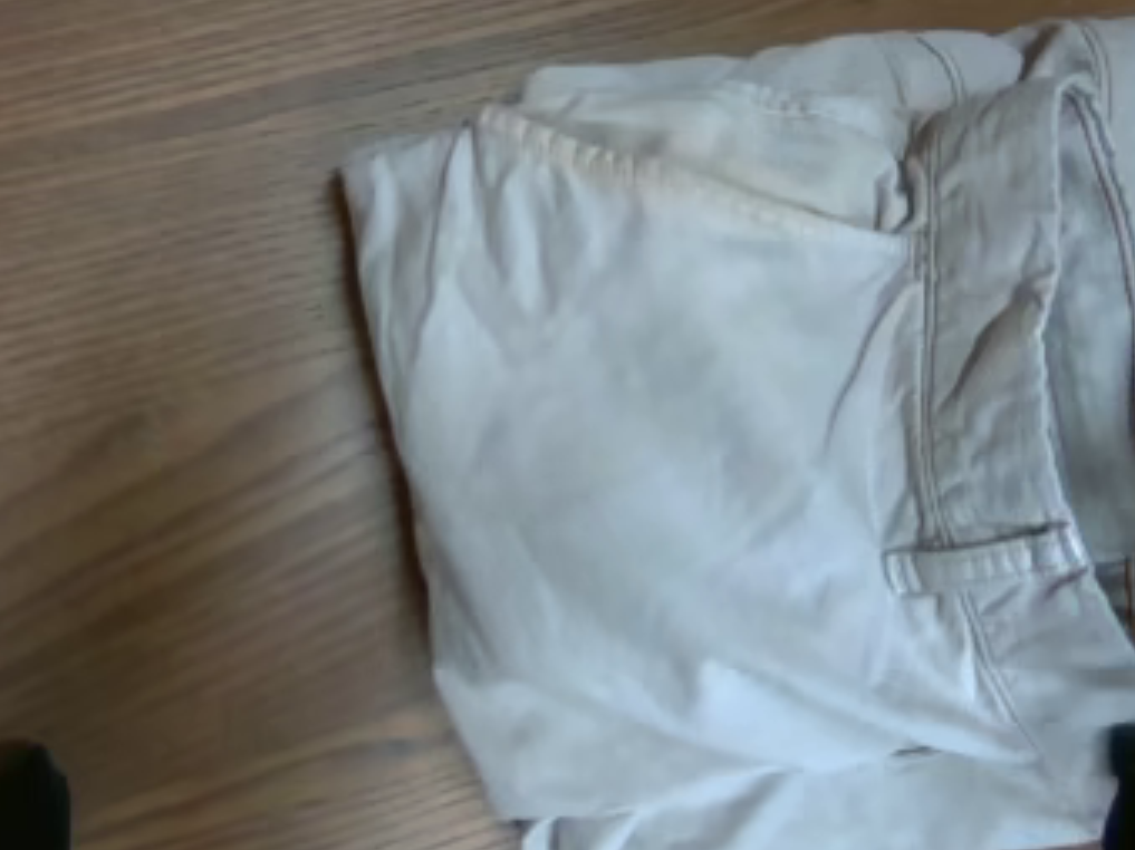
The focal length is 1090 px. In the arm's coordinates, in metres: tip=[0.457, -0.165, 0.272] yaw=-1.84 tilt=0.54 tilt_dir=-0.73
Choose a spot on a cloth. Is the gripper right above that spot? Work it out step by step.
Cloth: pixel (765, 282)
Going straight down, the gripper lands at: (376, 538)
Offset right in the image ≈ 0.113 m
Offset up in the image ≈ 0.082 m
Image right, in the arm's axes = (cos(yaw), sin(yaw)) = (cos(-1.84), sin(-1.84)) = (-0.266, -0.964)
Image up, in the arm's axes = (-sin(yaw), cos(yaw)) = (0.964, -0.266)
Move = offset right * image right + offset up * image up = 0.113 * (-0.266, -0.964) + 0.082 * (0.964, -0.266) = (0.049, -0.131) m
Goal = tip + move = (0.457, -0.165) + (0.049, -0.131) = (0.506, -0.296) m
Distance to move = sqrt(0.049^2 + (-0.131)^2) = 0.140 m
Lined up (within 0.02 m)? 0.140 >= 0.02, so no
